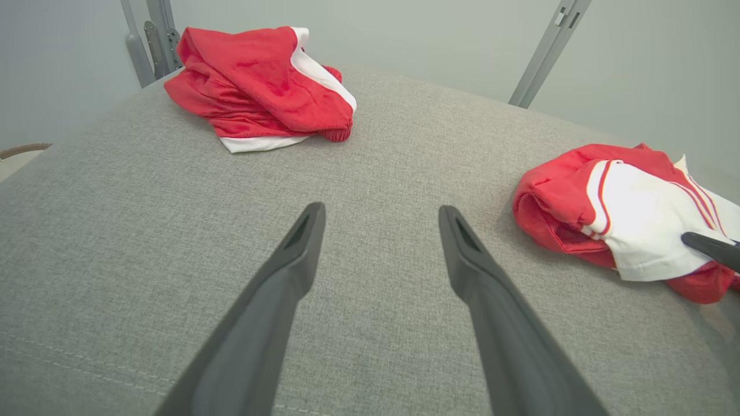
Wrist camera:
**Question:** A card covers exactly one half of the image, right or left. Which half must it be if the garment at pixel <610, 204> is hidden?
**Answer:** Right

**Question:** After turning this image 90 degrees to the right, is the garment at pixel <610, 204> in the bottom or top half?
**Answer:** Bottom

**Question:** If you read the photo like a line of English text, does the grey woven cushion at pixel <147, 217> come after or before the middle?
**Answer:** Before

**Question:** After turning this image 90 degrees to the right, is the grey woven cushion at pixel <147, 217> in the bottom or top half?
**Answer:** Top

